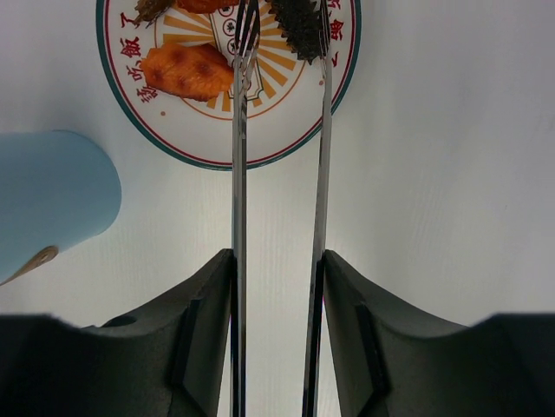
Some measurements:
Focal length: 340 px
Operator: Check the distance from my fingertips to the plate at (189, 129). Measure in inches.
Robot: ~6.8 in
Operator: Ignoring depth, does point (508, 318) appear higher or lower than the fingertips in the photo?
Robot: lower
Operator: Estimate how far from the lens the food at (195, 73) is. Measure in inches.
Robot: ~10.0 in
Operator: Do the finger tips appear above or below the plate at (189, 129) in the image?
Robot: below
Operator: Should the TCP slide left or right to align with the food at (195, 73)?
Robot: left
